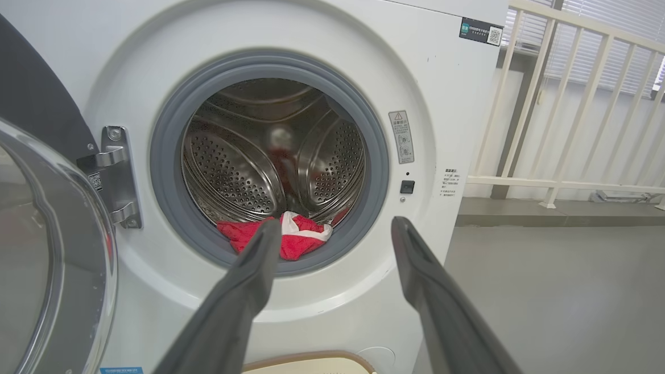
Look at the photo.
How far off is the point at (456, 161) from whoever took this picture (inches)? about 16.4 inches
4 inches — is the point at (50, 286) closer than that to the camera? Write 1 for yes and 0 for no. 0
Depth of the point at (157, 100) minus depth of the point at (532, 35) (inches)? about -38.9 inches
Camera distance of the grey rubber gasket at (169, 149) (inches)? about 14.3 inches
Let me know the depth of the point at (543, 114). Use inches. about 59.3 inches
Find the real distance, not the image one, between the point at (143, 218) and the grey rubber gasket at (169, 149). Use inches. about 4.2 inches
